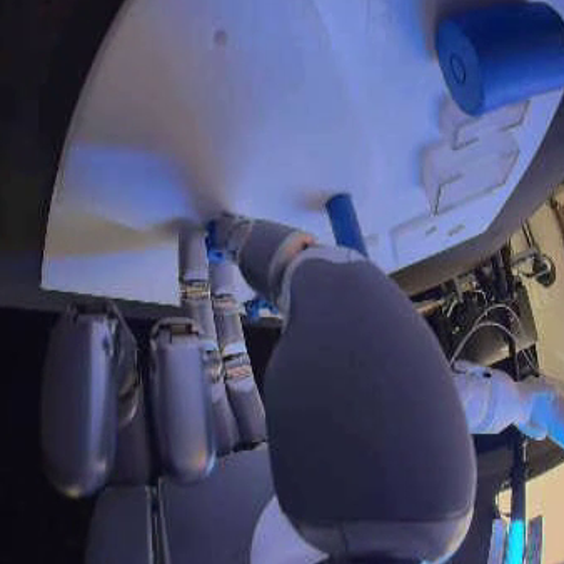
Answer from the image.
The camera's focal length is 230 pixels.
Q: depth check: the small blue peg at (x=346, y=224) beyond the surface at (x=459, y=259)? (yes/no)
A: No
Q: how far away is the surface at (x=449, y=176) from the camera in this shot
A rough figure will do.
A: 12 cm
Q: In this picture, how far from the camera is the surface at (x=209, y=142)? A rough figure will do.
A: 9 cm
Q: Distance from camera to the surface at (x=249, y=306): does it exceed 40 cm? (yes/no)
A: No
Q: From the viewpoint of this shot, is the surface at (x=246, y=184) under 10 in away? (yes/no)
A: Yes
